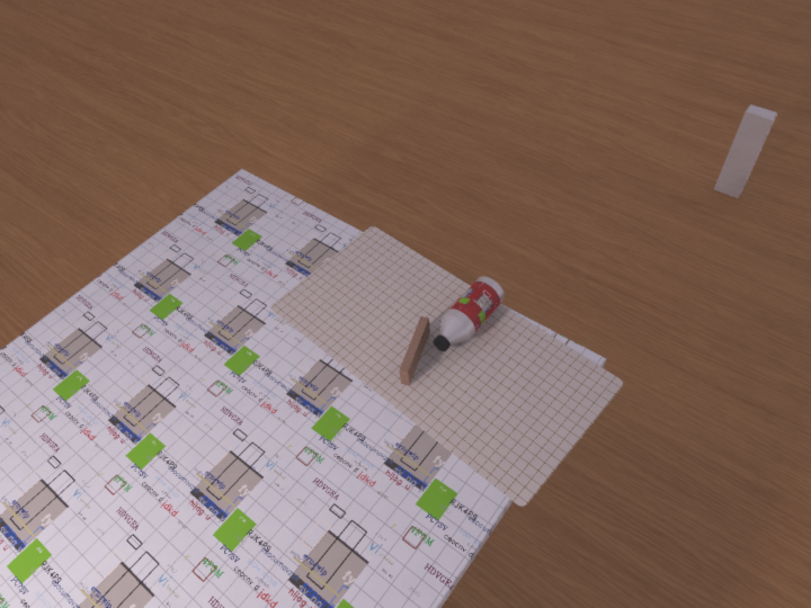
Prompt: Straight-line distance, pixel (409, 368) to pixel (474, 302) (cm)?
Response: 17.7

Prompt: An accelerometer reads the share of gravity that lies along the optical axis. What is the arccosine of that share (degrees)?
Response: 39

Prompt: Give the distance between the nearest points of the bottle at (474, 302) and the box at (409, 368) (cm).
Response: 1.9

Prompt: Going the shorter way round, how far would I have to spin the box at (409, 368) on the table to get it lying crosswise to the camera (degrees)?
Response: 71

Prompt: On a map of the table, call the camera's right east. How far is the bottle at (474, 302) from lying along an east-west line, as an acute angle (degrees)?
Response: 51

